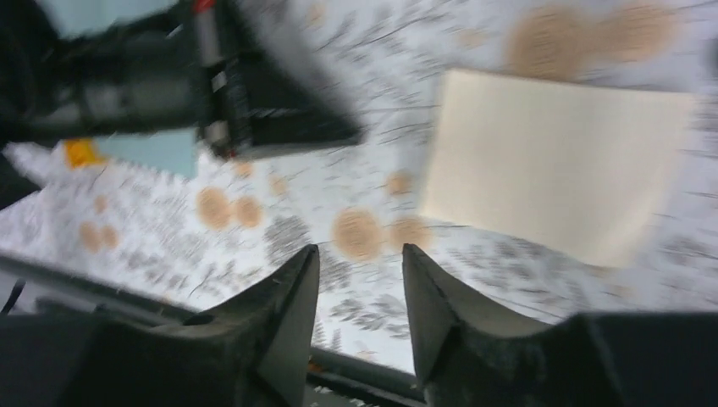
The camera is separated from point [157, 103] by 8 in.
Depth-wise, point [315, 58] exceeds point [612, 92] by 3 in.
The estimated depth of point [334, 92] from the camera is 10 in.
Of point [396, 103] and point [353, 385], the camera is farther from point [353, 385].
